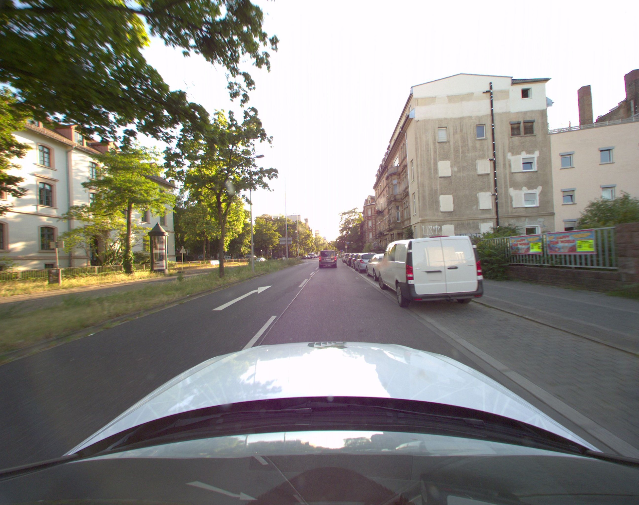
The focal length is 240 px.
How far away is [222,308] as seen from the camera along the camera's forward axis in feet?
22.2

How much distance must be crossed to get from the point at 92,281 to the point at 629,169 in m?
47.6

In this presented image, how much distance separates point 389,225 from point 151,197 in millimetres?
28560

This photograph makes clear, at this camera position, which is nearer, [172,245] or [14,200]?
[14,200]

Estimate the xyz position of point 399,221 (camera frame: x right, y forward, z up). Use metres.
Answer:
(10.32, 32.66, 4.04)

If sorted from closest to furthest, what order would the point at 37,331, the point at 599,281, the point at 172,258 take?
1. the point at 37,331
2. the point at 599,281
3. the point at 172,258

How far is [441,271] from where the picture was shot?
5.81 metres

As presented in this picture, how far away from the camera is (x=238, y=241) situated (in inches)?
2032

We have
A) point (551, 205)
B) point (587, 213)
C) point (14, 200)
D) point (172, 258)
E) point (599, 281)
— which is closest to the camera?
point (599, 281)

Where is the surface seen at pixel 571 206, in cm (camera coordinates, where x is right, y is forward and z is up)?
(2494, 2405, 445)

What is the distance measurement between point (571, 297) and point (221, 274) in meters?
14.1

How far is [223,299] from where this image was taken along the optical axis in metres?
8.08

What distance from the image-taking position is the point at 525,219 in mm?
24610

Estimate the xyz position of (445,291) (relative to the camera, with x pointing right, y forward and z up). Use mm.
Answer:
(2977, 5858, -968)

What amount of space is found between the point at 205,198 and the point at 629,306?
570 inches

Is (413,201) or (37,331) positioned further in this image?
(413,201)

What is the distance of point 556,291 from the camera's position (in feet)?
22.6

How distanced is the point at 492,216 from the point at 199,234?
4561cm

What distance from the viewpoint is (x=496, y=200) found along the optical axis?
2482 centimetres

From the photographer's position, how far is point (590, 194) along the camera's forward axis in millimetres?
23675

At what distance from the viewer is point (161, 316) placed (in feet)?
19.8

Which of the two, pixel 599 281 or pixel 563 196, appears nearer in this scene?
pixel 599 281

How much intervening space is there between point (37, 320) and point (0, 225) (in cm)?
2891
